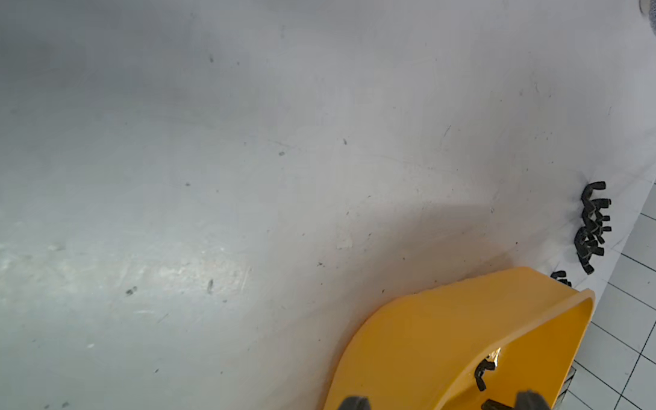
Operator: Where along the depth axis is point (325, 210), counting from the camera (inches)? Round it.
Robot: 7
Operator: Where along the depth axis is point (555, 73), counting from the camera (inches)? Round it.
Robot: 10
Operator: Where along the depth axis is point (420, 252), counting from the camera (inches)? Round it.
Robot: 9
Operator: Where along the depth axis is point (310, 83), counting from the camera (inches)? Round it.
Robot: 6
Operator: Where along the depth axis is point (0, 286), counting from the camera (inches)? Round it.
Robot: 5
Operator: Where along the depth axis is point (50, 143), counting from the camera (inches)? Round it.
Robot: 5
